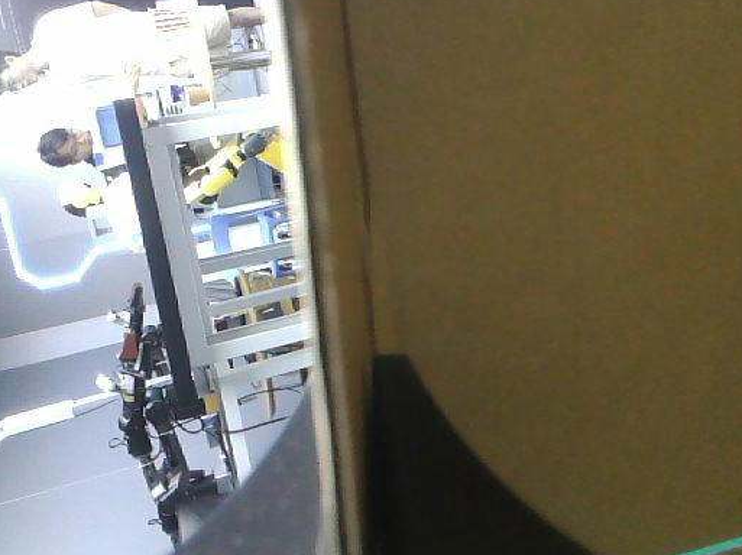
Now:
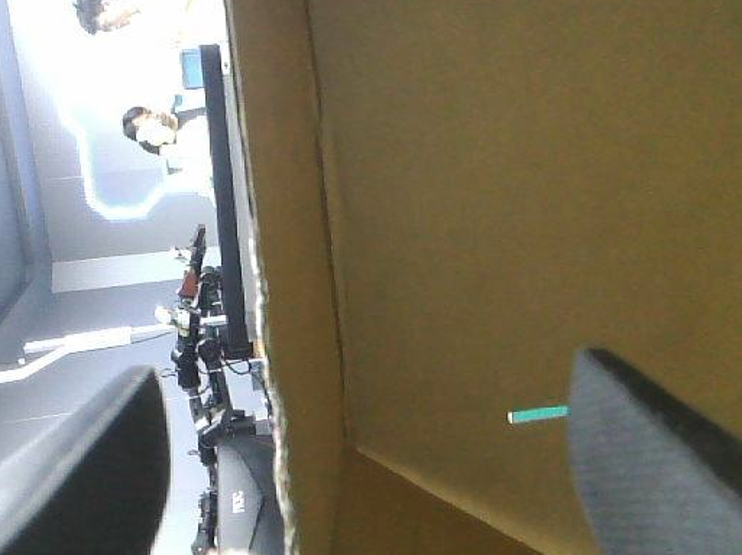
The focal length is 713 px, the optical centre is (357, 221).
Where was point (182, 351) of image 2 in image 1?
[130, 418]
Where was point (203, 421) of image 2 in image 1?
[159, 488]
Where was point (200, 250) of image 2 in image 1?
[139, 310]
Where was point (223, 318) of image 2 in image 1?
[169, 377]
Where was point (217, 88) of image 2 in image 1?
[135, 143]
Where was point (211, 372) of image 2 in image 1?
[163, 435]
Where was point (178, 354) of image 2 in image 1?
[125, 422]
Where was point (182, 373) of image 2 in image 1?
[132, 441]
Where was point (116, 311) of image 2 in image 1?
[57, 384]
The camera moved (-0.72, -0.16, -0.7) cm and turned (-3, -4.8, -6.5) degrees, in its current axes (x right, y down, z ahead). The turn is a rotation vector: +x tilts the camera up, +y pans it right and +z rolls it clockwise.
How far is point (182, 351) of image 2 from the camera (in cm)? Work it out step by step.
Match in image 1: (130, 418)
Lens distortion: small
Corrected for the turn = (130, 418) rotated by (3, 4.8, 6.5) degrees = (179, 352)
Shift in x = 179 − 182 = -3 px, too small to triangulate
Depth ≈ 177.6 cm
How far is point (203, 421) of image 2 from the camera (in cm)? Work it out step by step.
Match in image 1: (159, 488)
Lens distortion: small
Corrected for the turn = (159, 488) rotated by (3, 4.8, 6.5) degrees = (199, 422)
Shift in x = 199 − 203 = -4 px, too small to triangulate
Depth ≈ 186.7 cm
